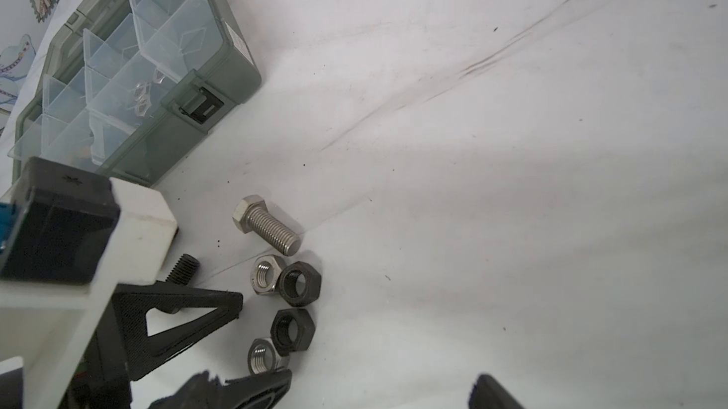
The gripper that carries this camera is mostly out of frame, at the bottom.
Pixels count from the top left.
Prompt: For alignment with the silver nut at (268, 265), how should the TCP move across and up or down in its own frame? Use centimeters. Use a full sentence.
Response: In the end effector's frame, pointing the fingers straight at the silver nut at (268, 265) calls for a shift of 4.5 cm left and 5.3 cm down.

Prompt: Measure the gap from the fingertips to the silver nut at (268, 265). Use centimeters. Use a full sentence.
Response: Distance from the claw tips to the silver nut at (268, 265) is estimated at 14.5 cm.

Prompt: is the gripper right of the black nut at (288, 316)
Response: Yep

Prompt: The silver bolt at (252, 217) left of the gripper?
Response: Yep

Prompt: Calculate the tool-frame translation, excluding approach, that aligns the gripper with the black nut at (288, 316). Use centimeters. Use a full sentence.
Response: In the end effector's frame, pointing the fingers straight at the black nut at (288, 316) calls for a shift of 2.8 cm left and 6.5 cm down.

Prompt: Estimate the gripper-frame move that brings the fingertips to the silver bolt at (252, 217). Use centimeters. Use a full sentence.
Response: The TCP reaches the silver bolt at (252, 217) after a tool-frame translation of 5.6 cm left, 2.6 cm down and 14.2 cm forward.

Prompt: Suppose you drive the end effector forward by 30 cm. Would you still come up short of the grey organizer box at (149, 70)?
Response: Nope

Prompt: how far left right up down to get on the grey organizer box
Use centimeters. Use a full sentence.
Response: Along its own axes, the gripper should go toward the grey organizer box by 16.4 cm left and 5.1 cm up.

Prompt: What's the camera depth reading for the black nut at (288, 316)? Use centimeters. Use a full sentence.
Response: From where the picture was taken, the black nut at (288, 316) is about 20.7 cm away.

